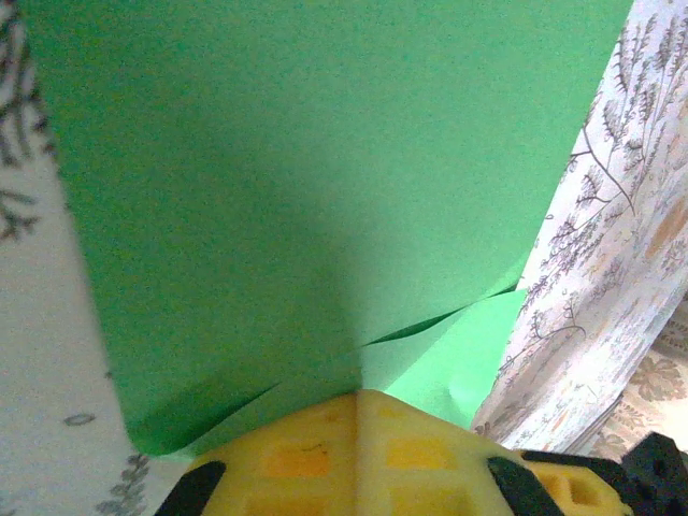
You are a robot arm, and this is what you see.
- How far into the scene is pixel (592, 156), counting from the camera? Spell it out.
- One hundred nineteen millimetres.
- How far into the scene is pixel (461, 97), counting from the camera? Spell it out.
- Seventy millimetres.
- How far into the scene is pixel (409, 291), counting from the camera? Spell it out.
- Eighty-seven millimetres.
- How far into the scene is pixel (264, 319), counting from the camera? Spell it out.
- Sixty-five millimetres.
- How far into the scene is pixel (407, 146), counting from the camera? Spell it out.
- Sixty-seven millimetres.
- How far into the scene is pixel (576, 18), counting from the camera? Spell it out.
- Eighty-one millimetres.
